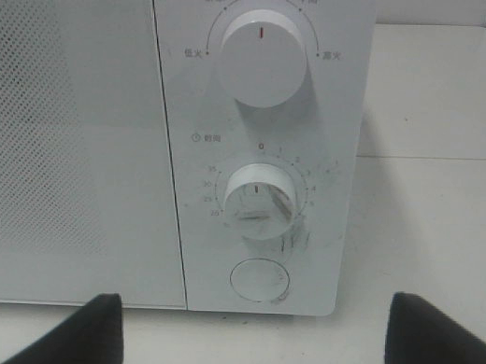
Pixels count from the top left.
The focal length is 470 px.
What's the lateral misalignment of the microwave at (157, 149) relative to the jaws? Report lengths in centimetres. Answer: 4.7 cm left
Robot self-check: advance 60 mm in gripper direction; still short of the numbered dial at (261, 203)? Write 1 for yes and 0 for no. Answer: 1
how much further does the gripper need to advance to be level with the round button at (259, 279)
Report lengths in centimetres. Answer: 14.5 cm
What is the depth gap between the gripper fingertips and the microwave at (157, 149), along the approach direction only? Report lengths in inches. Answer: 5.2 in
